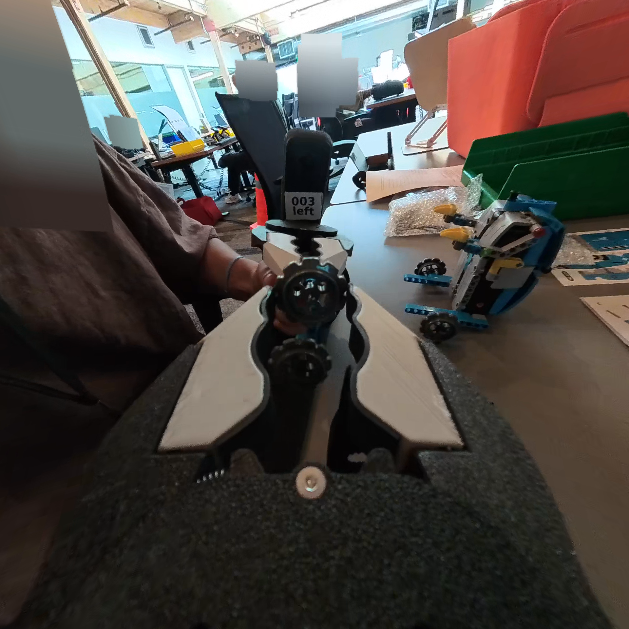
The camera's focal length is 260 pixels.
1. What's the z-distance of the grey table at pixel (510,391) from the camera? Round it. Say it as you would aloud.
Twenty-four centimetres
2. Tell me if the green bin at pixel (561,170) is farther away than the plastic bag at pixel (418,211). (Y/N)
N
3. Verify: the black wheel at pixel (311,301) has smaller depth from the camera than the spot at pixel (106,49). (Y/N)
Y
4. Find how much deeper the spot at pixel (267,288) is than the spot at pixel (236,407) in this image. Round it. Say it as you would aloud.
Six centimetres
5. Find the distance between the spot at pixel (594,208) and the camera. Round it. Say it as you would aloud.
Forty-one centimetres
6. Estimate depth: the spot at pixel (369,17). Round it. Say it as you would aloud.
Four hundred fifty-nine centimetres
